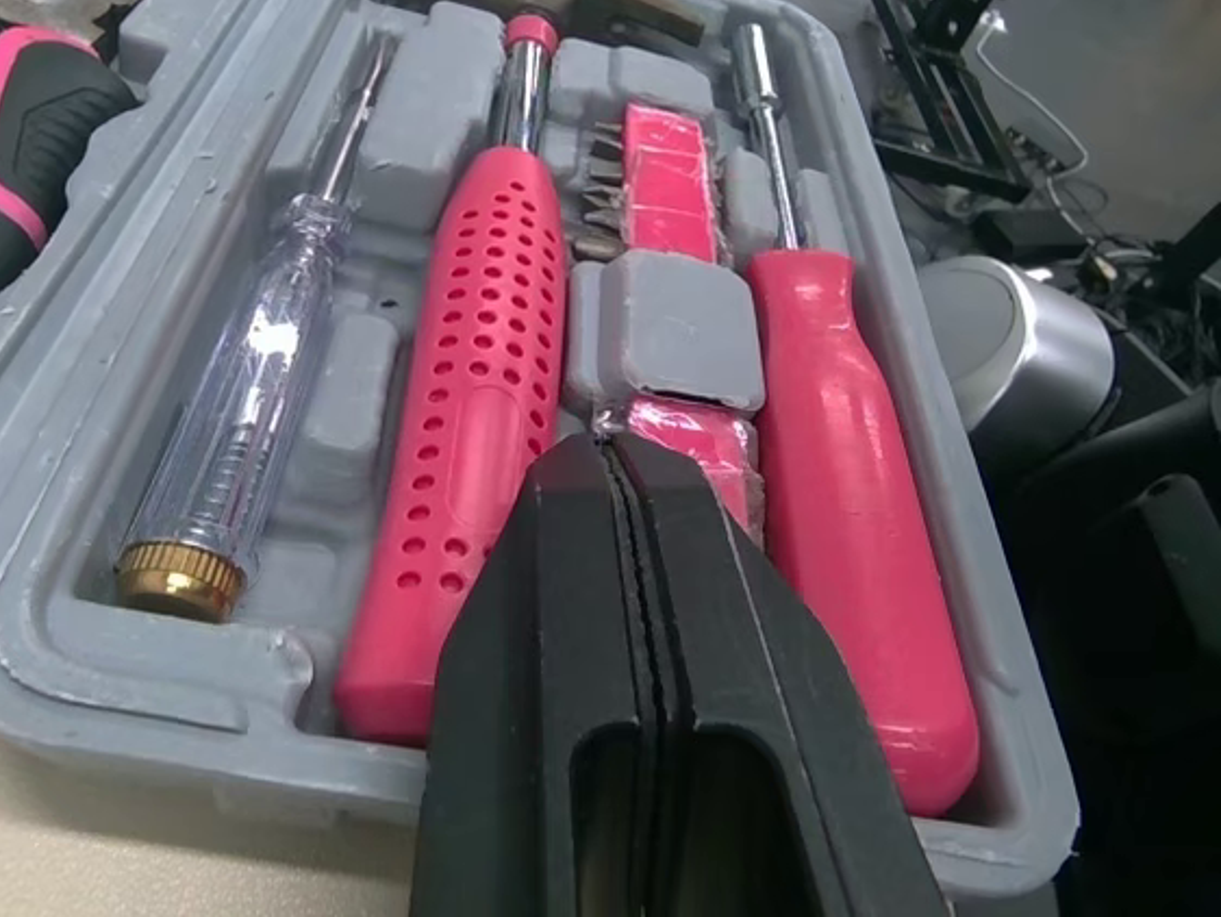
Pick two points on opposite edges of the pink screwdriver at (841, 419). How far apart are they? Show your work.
Real size ≈ 2.0 cm
Opposite edges: (759, 441), (893, 406)
Size in the image = √((893 - 759)² + (441 - 406)²) = 138 px
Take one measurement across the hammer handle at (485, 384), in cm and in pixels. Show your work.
Real size ≈ 2.0 cm
Opposite edges: (410, 368), (557, 400)
Size in the image = √((557 - 410)² + (400 - 368)²) = 150 px
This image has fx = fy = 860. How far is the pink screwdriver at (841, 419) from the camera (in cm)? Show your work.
Depth = focal length × real size / size in the image = 860 × 2.0 / 138 = 12.5 cm
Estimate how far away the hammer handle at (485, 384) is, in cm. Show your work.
Depth = focal length × real size / size in the image = 860 × 2.0 / 150 = 11.5 cm
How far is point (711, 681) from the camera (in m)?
0.059
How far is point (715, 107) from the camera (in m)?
0.190
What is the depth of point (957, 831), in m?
0.088
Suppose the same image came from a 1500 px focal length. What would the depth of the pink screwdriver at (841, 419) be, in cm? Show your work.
Depth = focal length × real size / size in the image = 1500 × 2.0 / 138 = 21.7 cm
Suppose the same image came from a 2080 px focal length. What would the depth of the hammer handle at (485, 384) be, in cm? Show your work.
Depth = focal length × real size / size in the image = 2080 × 2.0 / 150 = 27.7 cm
